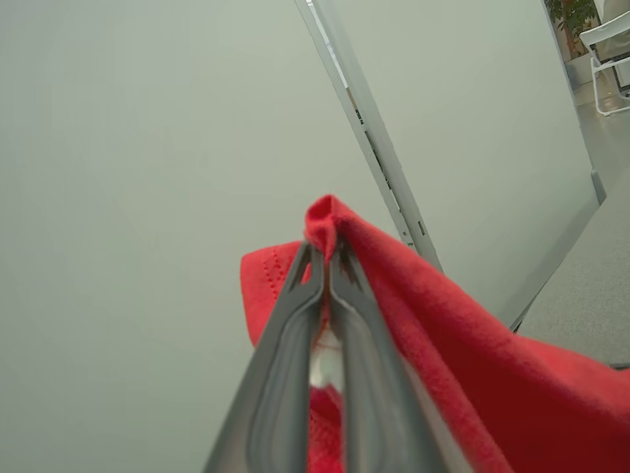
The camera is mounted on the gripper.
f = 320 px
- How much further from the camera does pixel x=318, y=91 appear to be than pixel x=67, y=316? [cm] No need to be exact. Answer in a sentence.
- The depth of pixel x=318, y=91 exceeds that of pixel x=67, y=316 by 20 cm.
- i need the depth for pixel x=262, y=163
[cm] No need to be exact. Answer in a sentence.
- Seen from the camera, pixel x=262, y=163 lies at a depth of 55 cm.
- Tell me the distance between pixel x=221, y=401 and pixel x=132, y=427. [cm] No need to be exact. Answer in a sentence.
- Taking depth into account, pixel x=221, y=401 and pixel x=132, y=427 are 13 cm apart.
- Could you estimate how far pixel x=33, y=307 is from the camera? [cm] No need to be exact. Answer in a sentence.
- The z-distance from the camera to pixel x=33, y=307 is 40 cm.
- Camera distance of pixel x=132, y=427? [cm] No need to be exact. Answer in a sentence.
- The range from the camera to pixel x=132, y=427 is 45 cm.
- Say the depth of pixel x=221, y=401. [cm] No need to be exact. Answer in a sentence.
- Seen from the camera, pixel x=221, y=401 lies at a depth of 51 cm.
